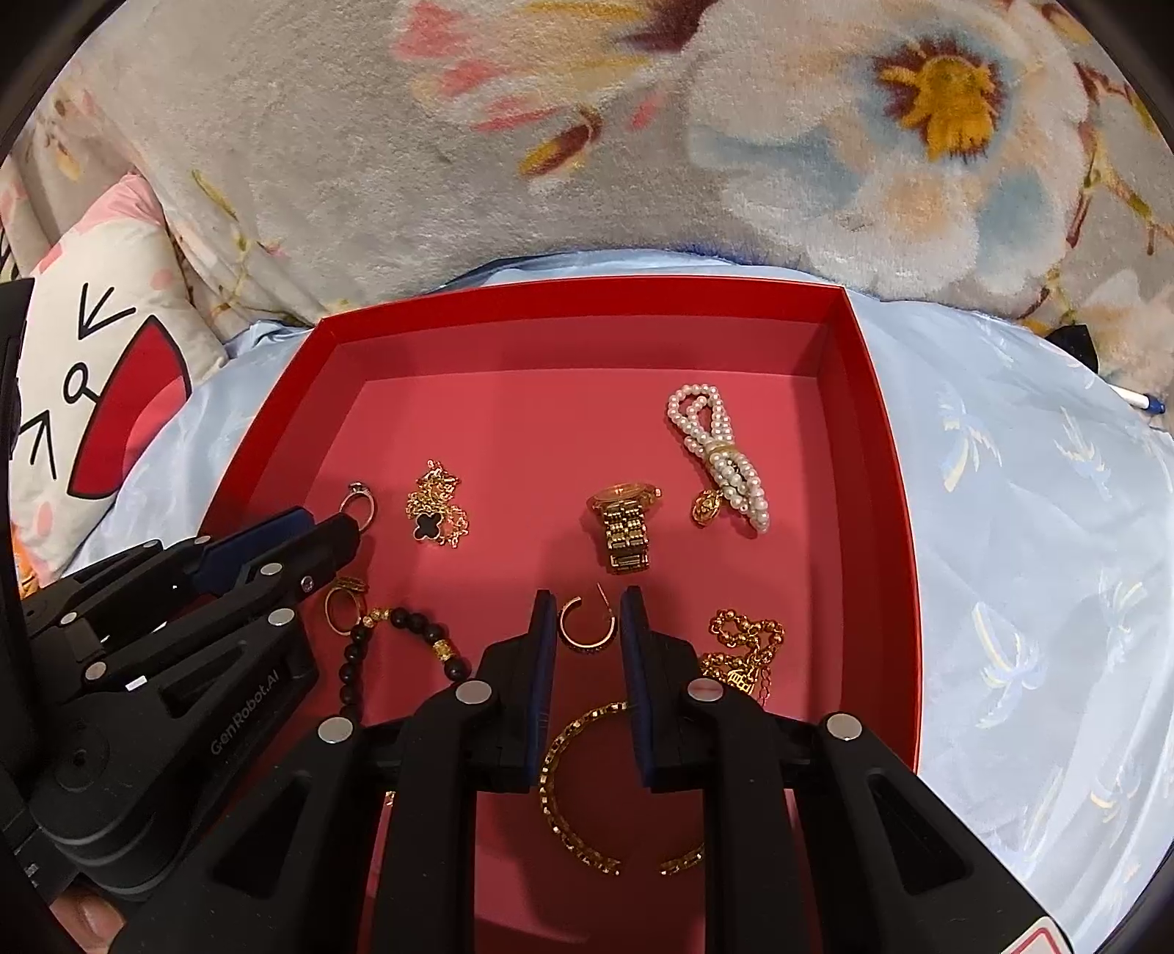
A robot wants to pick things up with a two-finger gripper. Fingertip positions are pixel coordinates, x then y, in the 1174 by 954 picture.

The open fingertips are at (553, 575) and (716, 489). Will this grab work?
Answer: No

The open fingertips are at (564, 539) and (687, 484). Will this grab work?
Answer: Yes

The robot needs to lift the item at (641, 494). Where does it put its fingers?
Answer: [[584, 470], [687, 589]]

